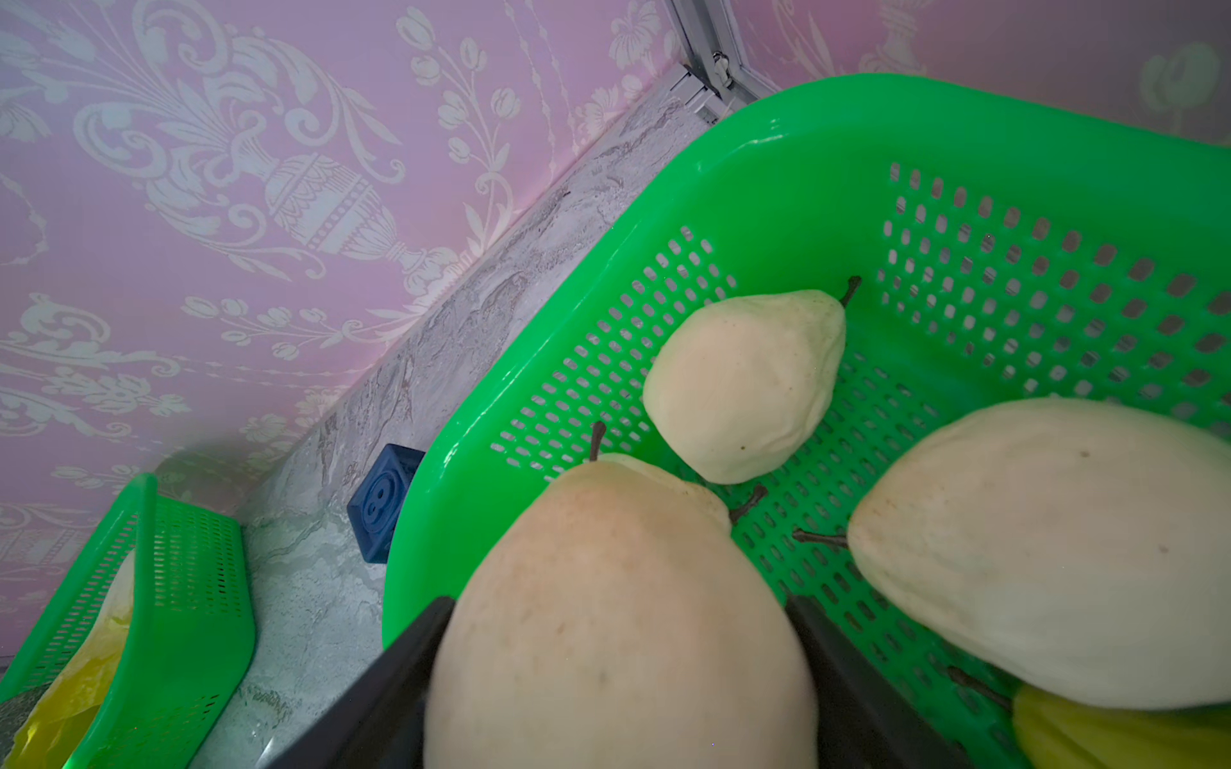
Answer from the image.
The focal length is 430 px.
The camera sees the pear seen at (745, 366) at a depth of 6.1 inches.
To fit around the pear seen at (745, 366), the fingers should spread 2.9 inches.
